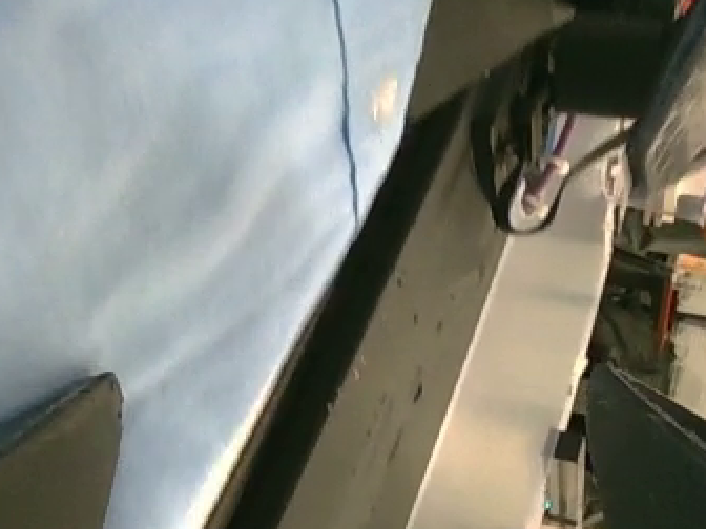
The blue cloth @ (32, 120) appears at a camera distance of 13.0 cm.
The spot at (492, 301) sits 44.5 cm from the camera.
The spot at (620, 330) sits 371.0 cm from the camera.
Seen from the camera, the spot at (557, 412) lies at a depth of 77.7 cm.
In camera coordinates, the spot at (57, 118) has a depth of 13.4 cm.
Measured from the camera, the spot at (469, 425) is 43.7 cm away.
